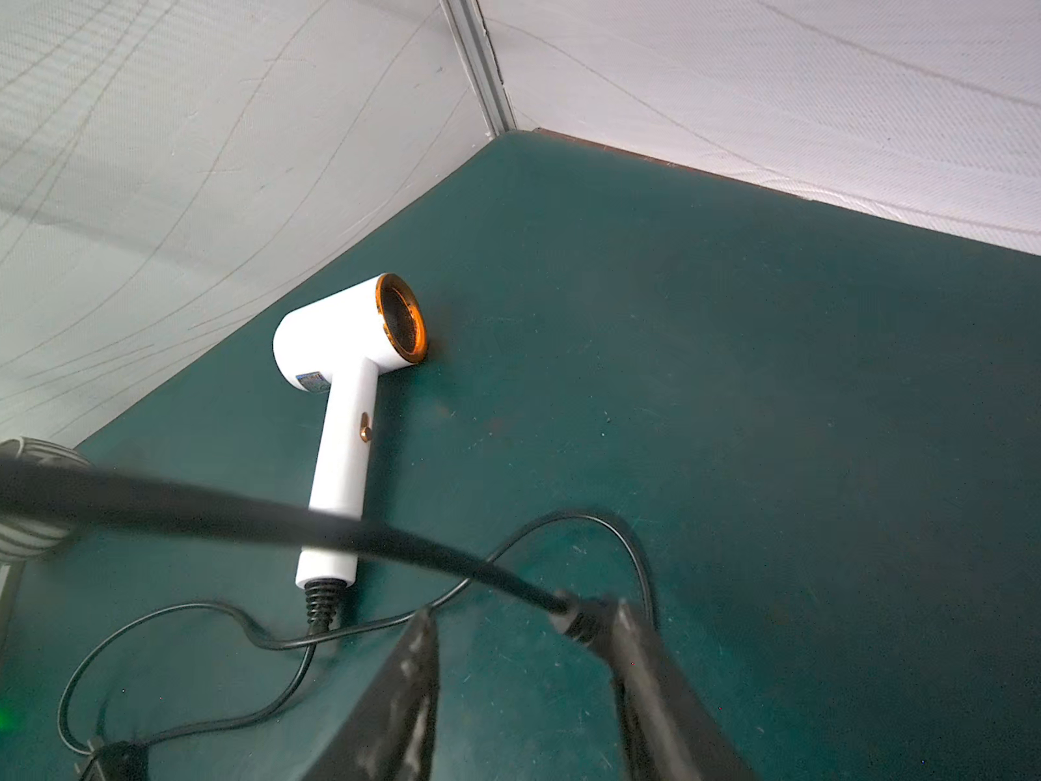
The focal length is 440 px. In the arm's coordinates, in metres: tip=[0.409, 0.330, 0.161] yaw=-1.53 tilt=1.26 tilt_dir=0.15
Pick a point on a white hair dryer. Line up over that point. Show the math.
White hair dryer: pixel (349, 337)
Going straight down, the gripper lands at: (620, 741)
Error right in the picture ~ -0.179 m
Error up in the picture ~ 0.249 m
Picture right, in the arm's axes = (cos(yaw), sin(yaw)) = (cos(-1.53), sin(-1.53)) = (0.041, -0.999)
Picture up, in the arm's axes = (-sin(yaw), cos(yaw)) = (0.999, 0.041)
Move = error right * picture right + error up * picture up = -0.179 * (0.041, -0.999) + 0.249 * (0.999, 0.041) = (0.241, 0.189) m
New position = tip + move = (0.409, 0.330) + (0.241, 0.189) = (0.650, 0.519) m
Distance to move = sqrt(0.241**2 + 0.189**2) = 0.306 m
Lined up to begin with (within 0.02 m)? 0.306 >= 0.02, so no
